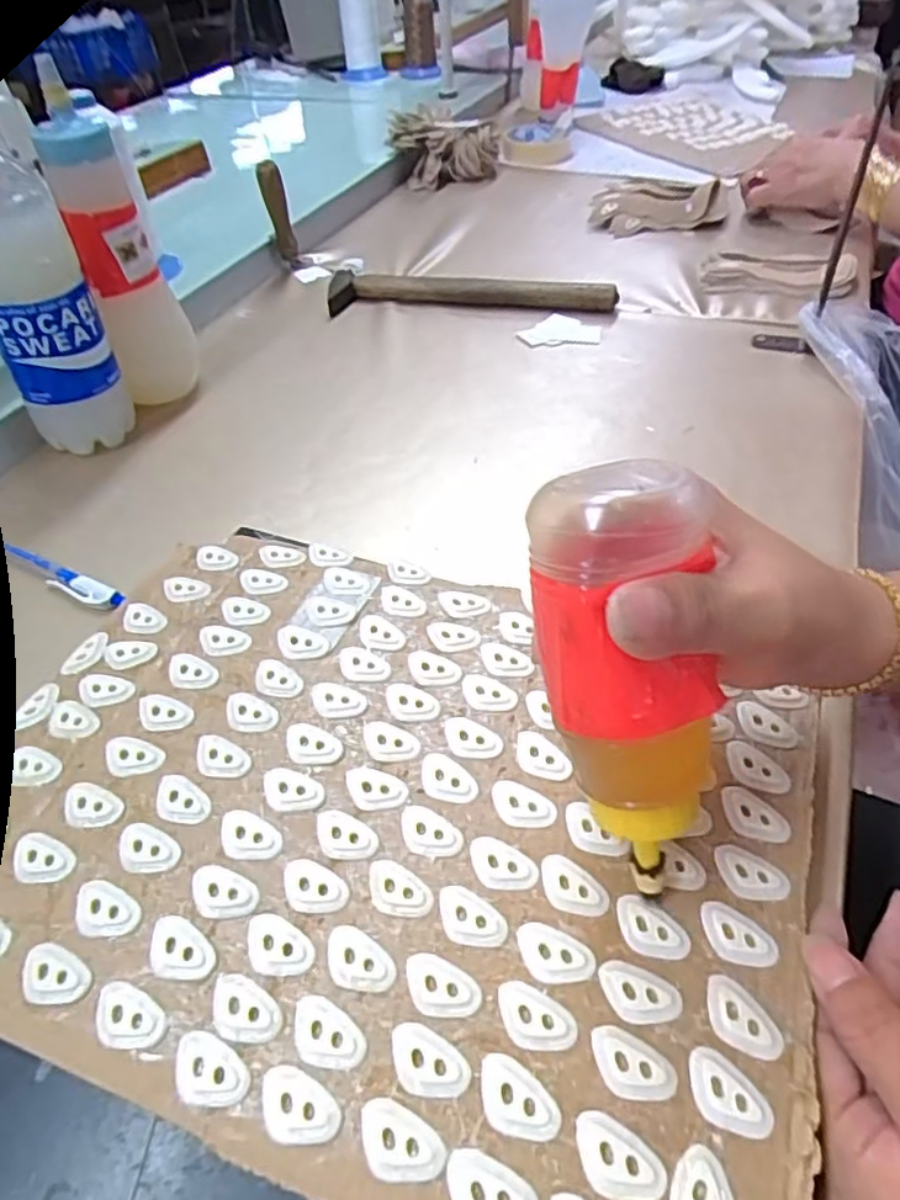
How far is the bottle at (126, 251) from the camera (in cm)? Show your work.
Edge pixels: (42, 54), (177, 402)
True size ≈ 24.9 cm
Size in the image = sqrt((177 - 42)^2 + (402 - 54)^2) = 373 px
Focal length ≈ 740 px
Distance from the camera = focal length * true size / size in the image = 740 * 24.9 / 373 = 49.4 cm
